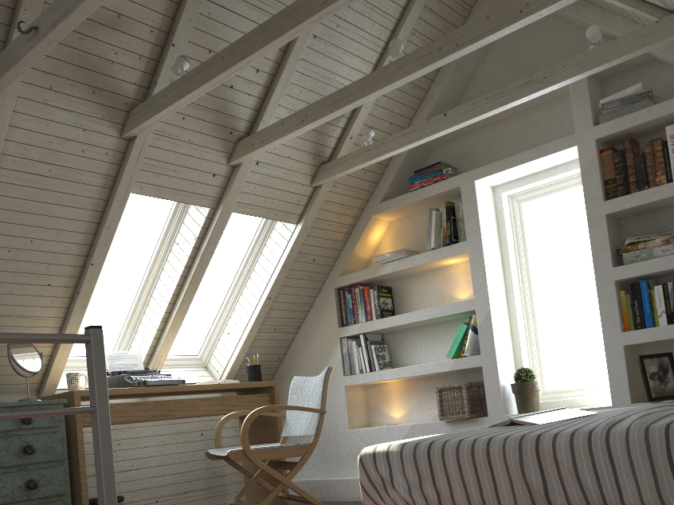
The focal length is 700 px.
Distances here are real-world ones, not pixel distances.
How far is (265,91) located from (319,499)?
2550 mm

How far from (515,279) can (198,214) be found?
1812mm

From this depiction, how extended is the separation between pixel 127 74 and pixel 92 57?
16cm

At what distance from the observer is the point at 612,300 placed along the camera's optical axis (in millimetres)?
3407

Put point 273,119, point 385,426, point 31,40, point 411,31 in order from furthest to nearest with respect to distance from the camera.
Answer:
point 385,426 > point 411,31 > point 273,119 > point 31,40

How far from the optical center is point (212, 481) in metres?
4.38

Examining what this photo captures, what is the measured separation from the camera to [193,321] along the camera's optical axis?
4.53 meters

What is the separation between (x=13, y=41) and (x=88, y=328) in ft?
4.59

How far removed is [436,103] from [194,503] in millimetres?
2846

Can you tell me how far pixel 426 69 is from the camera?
9.60 ft

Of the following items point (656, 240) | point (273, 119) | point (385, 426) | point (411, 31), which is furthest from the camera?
point (385, 426)

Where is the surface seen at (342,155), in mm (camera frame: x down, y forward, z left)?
(-538, 4106, -36)

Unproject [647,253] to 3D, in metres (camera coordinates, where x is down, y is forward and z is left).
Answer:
(0.01, 3.34, -1.48)

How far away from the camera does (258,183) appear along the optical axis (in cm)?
389

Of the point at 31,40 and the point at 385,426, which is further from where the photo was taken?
the point at 385,426

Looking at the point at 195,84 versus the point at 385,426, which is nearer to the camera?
the point at 195,84

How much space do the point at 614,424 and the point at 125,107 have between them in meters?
2.46

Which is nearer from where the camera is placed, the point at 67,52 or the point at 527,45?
the point at 67,52

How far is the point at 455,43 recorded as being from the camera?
282 cm

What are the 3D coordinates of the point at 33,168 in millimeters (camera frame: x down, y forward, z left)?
(-343, 3078, 1276)

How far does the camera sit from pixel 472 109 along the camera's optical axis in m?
3.45

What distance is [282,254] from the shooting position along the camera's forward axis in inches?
170

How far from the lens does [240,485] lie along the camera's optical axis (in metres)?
4.53
